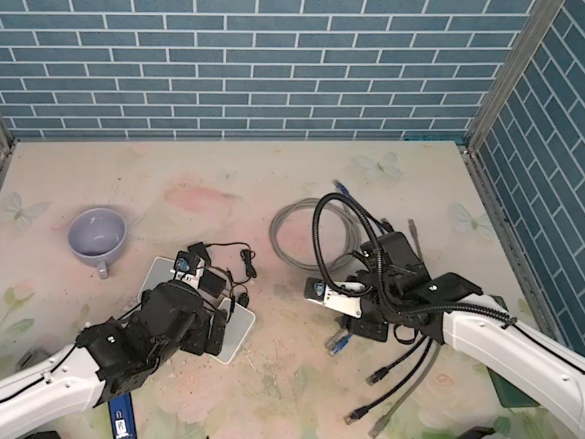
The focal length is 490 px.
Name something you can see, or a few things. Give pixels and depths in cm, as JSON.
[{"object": "lavender ceramic cup", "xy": [95, 235], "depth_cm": 102.8}]
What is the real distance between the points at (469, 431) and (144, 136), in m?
0.93
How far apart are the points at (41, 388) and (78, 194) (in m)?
0.67
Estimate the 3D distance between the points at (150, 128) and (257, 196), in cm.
33.8
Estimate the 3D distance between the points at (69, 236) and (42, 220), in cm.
14.8
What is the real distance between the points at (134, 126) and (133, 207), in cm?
24.3
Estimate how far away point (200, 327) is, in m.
0.73
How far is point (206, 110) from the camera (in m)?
1.21
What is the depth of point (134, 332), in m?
0.63
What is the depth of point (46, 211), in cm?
110.5
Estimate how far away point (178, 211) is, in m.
1.10
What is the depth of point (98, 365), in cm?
56.4
